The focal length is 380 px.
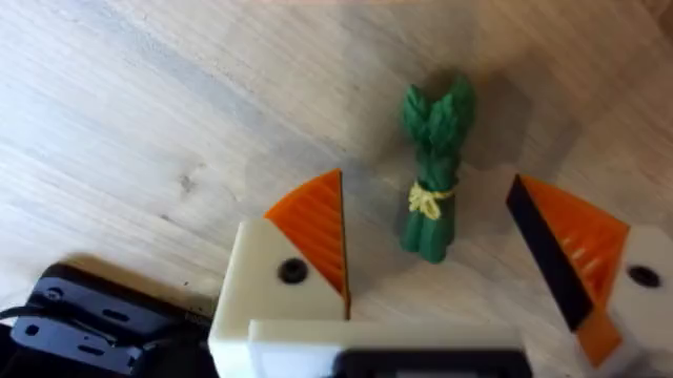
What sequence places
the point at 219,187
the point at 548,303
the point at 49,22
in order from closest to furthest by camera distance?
the point at 49,22 < the point at 219,187 < the point at 548,303

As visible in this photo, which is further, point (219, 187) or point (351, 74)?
point (219, 187)

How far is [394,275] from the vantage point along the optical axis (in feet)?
0.792

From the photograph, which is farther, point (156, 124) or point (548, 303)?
point (548, 303)

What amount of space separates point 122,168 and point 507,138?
0.664 feet

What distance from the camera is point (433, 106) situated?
0.171 meters

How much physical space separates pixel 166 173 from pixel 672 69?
26.7 centimetres

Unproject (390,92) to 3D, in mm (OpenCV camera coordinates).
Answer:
(28, -49, 188)

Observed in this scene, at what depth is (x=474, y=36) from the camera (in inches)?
7.10

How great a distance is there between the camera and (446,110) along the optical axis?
0.547 feet

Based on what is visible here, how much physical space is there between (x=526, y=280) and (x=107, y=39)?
0.888 ft

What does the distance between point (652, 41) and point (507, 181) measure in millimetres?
95

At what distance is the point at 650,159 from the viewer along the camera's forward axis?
219 mm

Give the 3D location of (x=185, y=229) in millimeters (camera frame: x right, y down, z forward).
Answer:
(-83, 21, 215)

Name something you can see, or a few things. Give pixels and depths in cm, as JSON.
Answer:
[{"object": "vegetable", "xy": [433, 172], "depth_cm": 18.6}]

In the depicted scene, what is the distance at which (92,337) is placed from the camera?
0.729 ft

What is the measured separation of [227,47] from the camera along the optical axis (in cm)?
17.1

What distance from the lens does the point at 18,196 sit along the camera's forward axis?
198 millimetres
